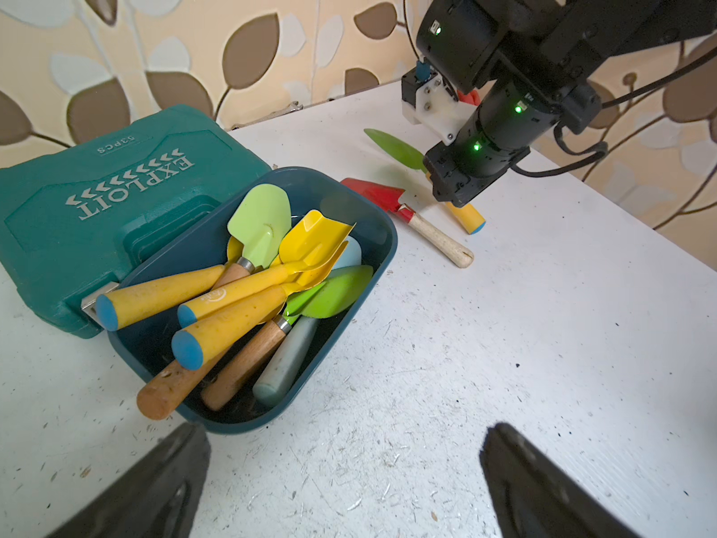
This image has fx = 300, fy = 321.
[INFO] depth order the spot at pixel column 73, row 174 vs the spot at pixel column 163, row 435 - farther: the spot at pixel column 73, row 174
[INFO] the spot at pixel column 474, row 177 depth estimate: 12.8 inches
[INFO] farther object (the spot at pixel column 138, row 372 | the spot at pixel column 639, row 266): the spot at pixel column 639, row 266
